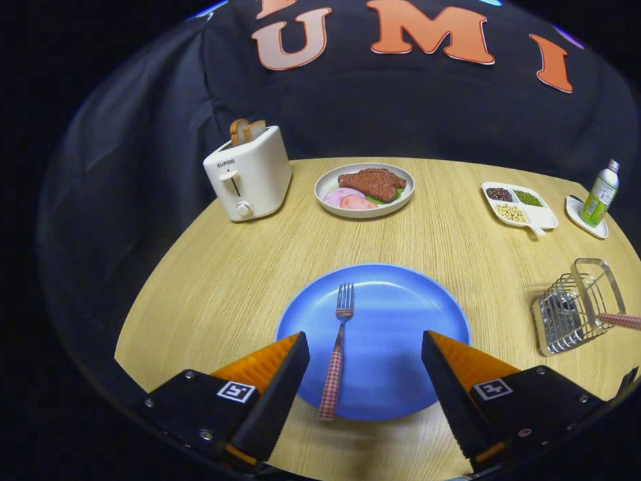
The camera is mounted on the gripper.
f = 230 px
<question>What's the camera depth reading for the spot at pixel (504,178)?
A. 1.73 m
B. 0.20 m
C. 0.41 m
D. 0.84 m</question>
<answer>C. 0.41 m</answer>
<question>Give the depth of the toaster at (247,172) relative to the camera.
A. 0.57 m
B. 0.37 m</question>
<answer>B. 0.37 m</answer>
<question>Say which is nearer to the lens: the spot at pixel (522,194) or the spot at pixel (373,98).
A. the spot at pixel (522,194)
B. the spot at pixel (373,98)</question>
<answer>A. the spot at pixel (522,194)</answer>
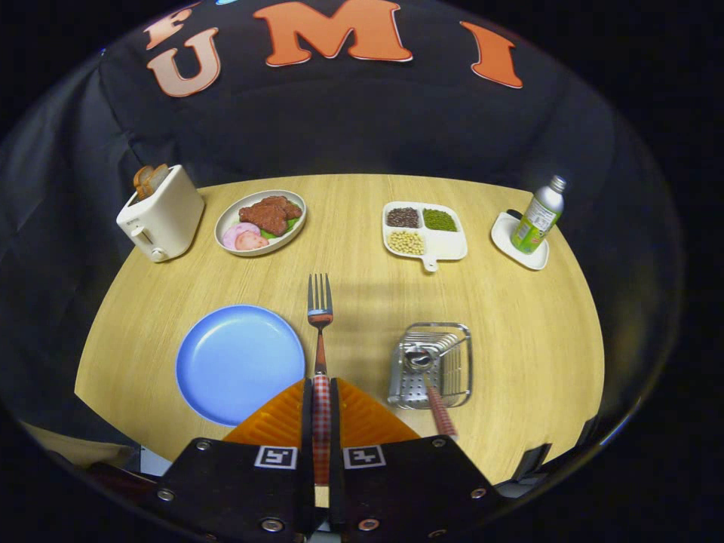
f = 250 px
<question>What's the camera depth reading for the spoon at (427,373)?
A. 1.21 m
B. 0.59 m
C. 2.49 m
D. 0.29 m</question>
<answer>D. 0.29 m</answer>
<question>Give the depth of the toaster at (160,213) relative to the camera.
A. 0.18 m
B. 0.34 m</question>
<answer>B. 0.34 m</answer>
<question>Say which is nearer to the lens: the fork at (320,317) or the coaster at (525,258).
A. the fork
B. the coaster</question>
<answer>A. the fork</answer>
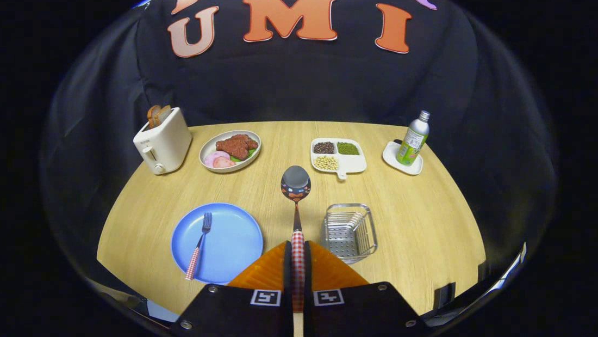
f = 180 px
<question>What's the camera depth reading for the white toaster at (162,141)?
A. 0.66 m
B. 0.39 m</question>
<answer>B. 0.39 m</answer>
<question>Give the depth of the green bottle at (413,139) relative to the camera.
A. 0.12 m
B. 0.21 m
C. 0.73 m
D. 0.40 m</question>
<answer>D. 0.40 m</answer>
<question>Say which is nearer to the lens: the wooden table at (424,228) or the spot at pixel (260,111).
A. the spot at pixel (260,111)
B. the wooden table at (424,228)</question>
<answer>B. the wooden table at (424,228)</answer>
